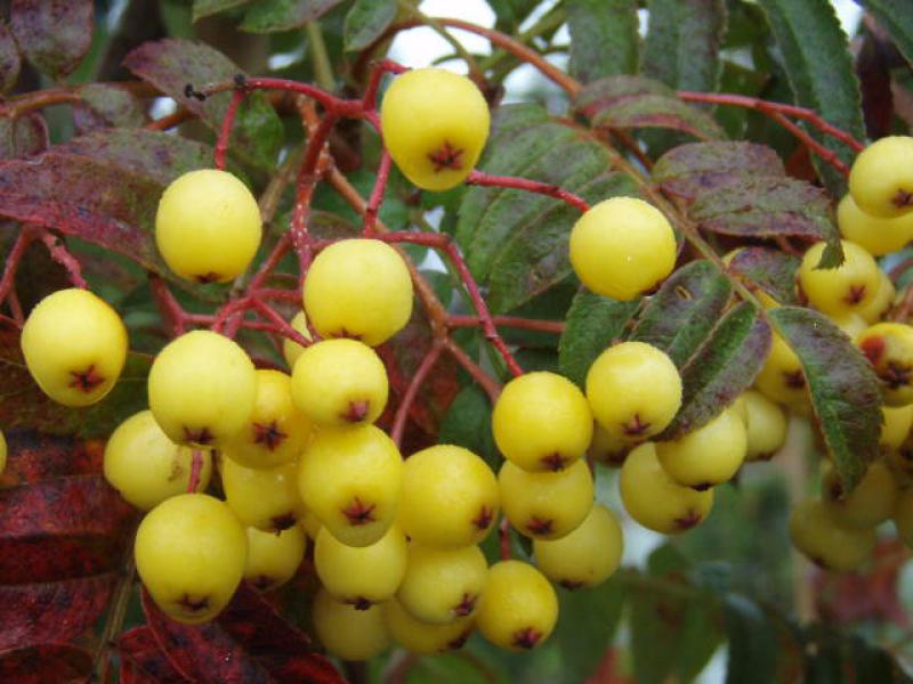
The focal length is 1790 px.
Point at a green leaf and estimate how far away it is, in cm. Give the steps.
Location: (837, 389)
Edges: (802, 309), (864, 473)
Apparent size = √((864 − 802)² + (473 − 309)²) = 175 px
Actual size ≈ 1.6 cm
Depth = focal length × actual size / apparent size = 1790 × 1.6 / 175 = 16.4 cm
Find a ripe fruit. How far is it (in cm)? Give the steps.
Location: (191, 555)
Edges: (190, 494), (193, 623)
Apparent size = √((193 − 190)² + (623 − 494)²) = 129 px
Actual size ≈ 1.1 cm
Depth = focal length × actual size / apparent size = 1790 × 1.1 / 129 = 15.3 cm
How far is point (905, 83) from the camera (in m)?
0.21
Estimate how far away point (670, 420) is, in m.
0.15
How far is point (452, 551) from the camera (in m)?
0.16
